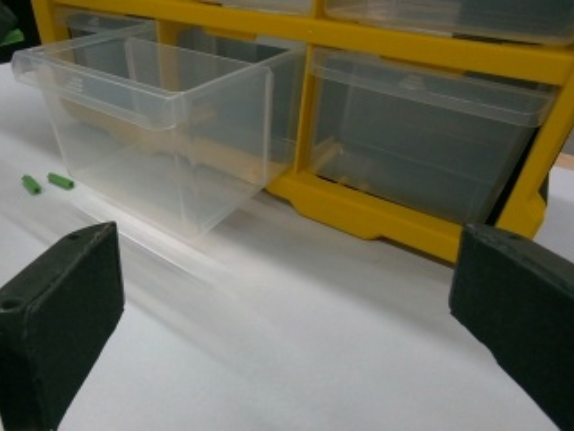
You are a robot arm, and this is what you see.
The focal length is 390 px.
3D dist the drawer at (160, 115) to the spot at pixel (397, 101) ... 12.9 cm
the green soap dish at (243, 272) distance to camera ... not in the image
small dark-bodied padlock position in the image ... not in frame
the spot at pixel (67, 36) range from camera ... 32.2 cm
